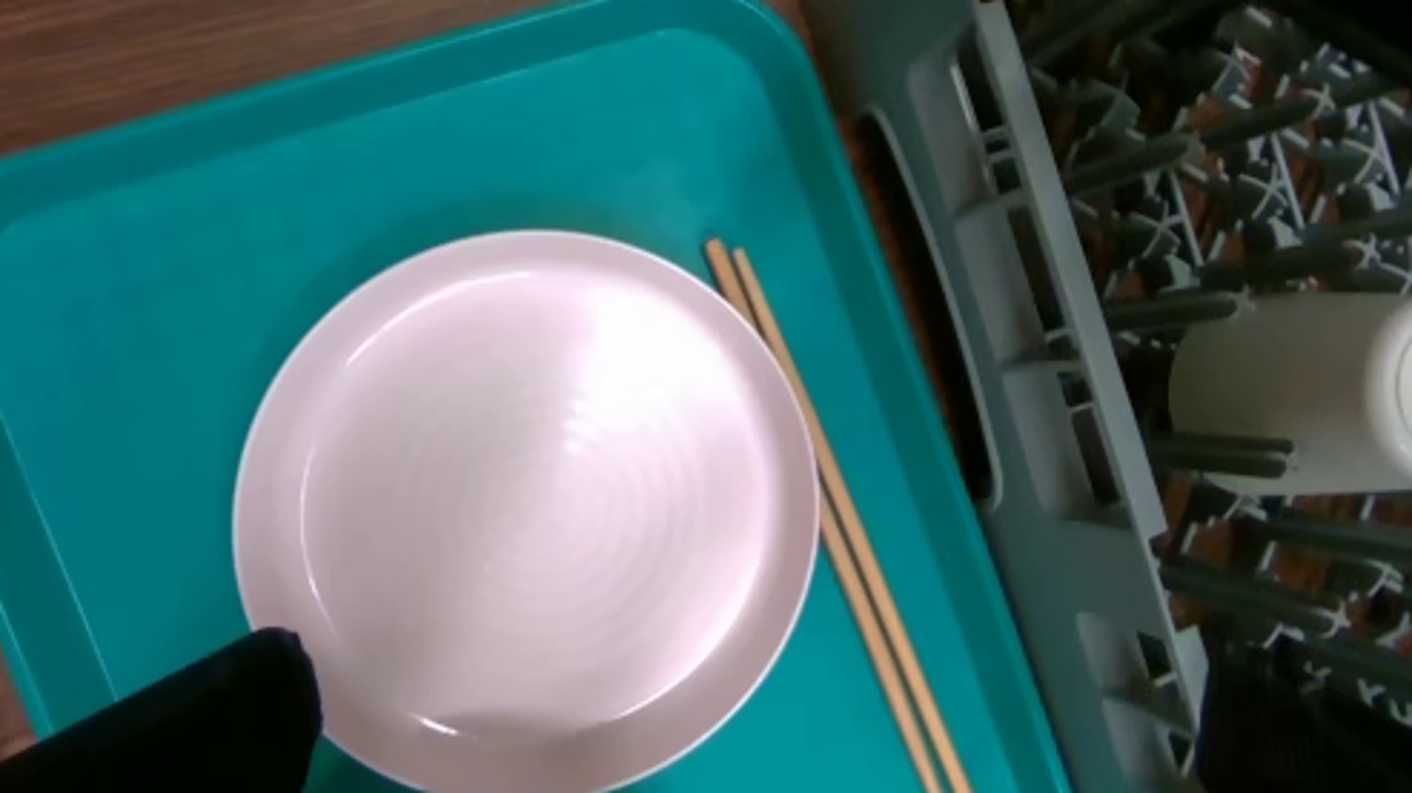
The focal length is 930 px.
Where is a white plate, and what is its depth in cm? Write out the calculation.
Position in the image: (525, 525)
Edge pixels: (369, 281), (689, 749)
Apparent size = √((689 - 369)² + (749 - 281)²) = 567 px
Physical size ≈ 18.6 cm
Distance = focal length × physical size / apparent size = 930 × 18.6 / 567 = 30.5 cm
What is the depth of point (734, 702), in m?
0.315
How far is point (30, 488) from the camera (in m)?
0.288
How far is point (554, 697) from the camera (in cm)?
31.7
